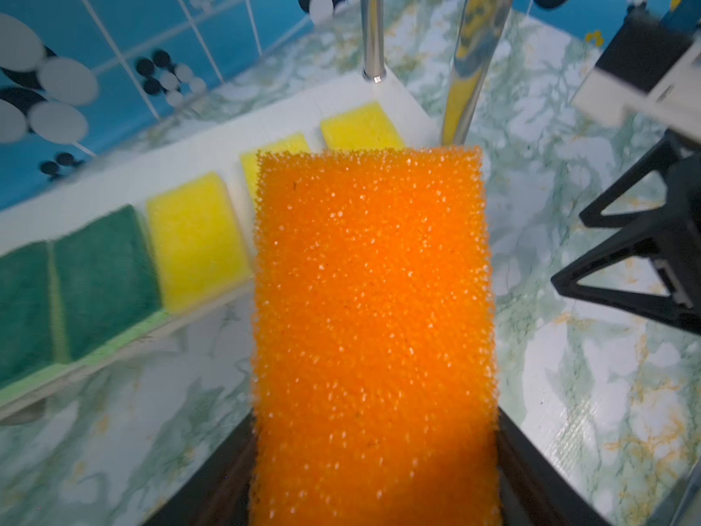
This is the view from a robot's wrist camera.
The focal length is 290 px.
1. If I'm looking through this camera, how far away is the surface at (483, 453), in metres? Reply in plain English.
The surface at (483, 453) sits about 0.079 m away.
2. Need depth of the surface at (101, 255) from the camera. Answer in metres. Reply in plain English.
It's 0.275 m away.
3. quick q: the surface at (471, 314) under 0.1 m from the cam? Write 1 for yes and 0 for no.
1
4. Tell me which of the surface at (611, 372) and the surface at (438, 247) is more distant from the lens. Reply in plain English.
The more distant is the surface at (611, 372).
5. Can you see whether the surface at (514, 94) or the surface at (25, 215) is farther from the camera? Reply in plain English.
The surface at (514, 94) is further.
